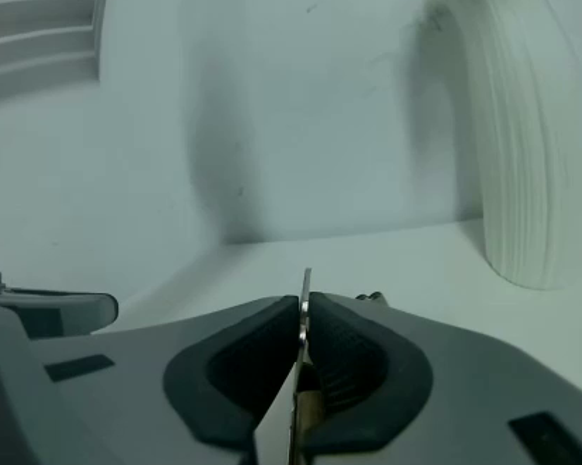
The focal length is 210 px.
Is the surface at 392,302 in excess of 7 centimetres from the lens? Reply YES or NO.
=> YES.
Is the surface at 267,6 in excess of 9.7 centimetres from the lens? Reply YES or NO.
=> YES.
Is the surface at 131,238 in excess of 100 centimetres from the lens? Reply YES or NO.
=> NO.
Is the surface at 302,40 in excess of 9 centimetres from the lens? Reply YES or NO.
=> YES.
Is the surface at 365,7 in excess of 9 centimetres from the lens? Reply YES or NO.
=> YES.
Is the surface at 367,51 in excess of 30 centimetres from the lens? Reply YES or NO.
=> NO.
